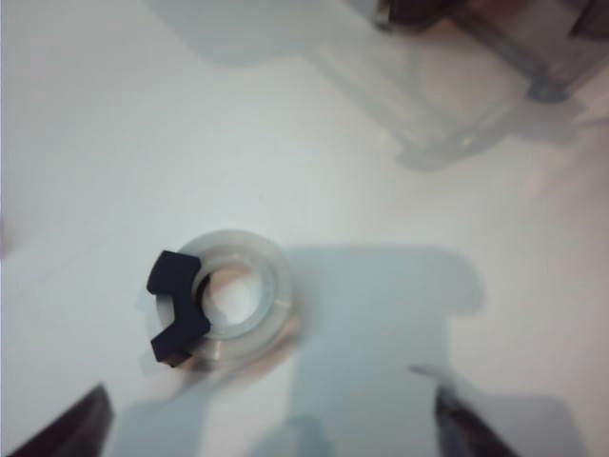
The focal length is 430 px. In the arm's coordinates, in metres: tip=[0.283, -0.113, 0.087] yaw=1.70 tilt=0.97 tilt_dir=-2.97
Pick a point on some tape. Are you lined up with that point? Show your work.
Tape: pixel (224, 307)
Going straight down, the gripper lands at: (297, 418)
Offset right in the picture ≈ -0.030 m
Offset up in the picture ≈ 0.039 m
Picture right, in the arm's axes = (cos(yaw), sin(yaw)) = (cos(1.70), sin(1.70)) = (-0.129, 0.992)
Picture up, in the arm's axes = (-sin(yaw), cos(yaw)) = (-0.992, -0.129)
Move = offset right × picture right + offset up × picture up = -0.030 × (-0.129, 0.992) + 0.039 × (-0.992, -0.129) = (-0.035, -0.035) m
Target = tip + move = (0.283, -0.113) + (-0.035, -0.035) = (0.248, -0.148) m
Distance to move = √((-0.035)² + (-0.035)²) = 0.049 m
Lined up (within 0.02 m)? 0.049 ≥ 0.02, so no
